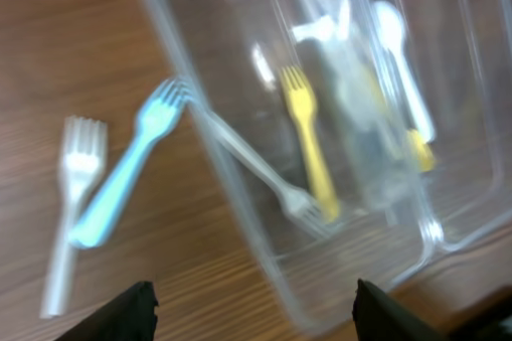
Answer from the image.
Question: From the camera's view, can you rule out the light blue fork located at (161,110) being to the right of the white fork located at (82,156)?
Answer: no

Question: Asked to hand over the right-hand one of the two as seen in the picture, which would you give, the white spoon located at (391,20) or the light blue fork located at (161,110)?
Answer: the white spoon

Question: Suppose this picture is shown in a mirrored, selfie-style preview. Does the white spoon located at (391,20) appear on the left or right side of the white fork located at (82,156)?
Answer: left

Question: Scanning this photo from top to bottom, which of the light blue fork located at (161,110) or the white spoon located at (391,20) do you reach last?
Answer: the light blue fork

